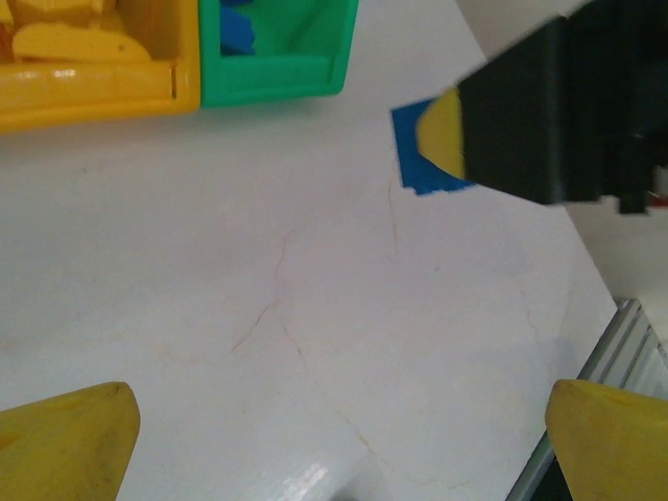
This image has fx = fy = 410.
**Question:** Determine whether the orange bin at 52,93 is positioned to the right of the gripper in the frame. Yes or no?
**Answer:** No

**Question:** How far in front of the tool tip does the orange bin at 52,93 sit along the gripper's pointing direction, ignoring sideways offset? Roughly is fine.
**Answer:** The orange bin at 52,93: 13 cm.

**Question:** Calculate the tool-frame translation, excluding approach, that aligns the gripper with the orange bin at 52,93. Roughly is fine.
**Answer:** Shift 13 cm left and 6 cm up.

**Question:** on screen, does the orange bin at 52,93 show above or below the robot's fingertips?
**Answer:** In the picture, the orange bin at 52,93 is above the robot's fingertips.

